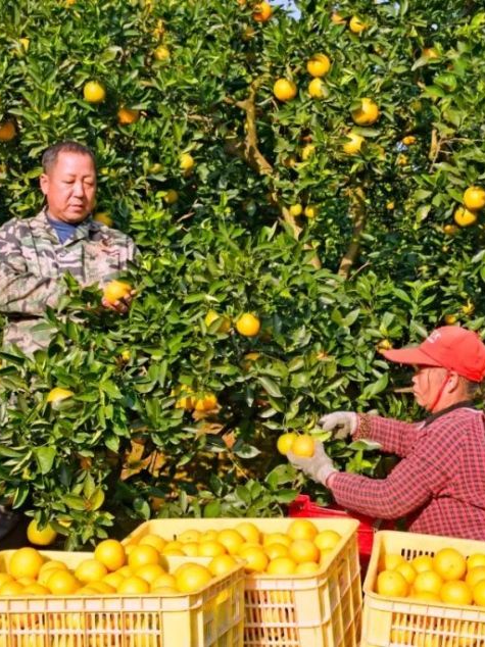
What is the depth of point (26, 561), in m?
2.549
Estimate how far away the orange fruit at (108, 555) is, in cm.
259.4
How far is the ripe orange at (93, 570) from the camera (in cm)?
255.9
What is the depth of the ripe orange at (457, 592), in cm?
251.2
